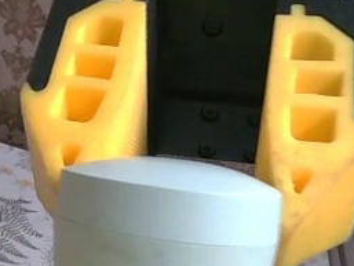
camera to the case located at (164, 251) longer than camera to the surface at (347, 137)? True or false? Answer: False.
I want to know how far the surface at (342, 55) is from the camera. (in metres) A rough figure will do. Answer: ~0.13 metres.
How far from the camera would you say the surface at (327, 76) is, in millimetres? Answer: ~130 millimetres.
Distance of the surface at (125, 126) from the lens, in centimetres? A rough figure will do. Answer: ~13 centimetres.
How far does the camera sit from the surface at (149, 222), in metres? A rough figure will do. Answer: ~0.08 metres.
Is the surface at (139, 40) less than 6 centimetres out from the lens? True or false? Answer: False.
